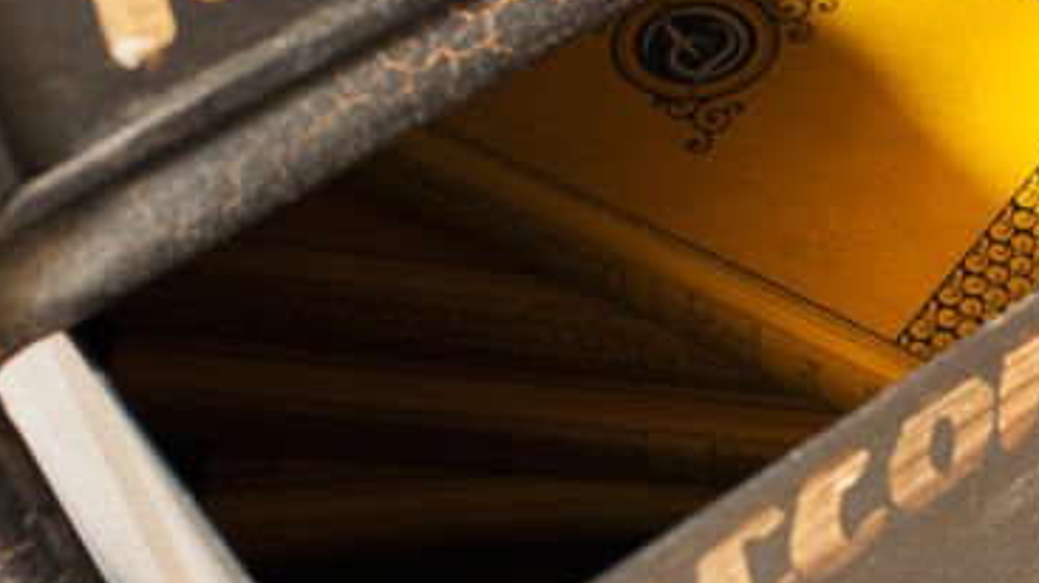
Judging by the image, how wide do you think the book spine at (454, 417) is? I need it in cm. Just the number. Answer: 1.6
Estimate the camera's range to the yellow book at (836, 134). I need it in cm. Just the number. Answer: 62.8
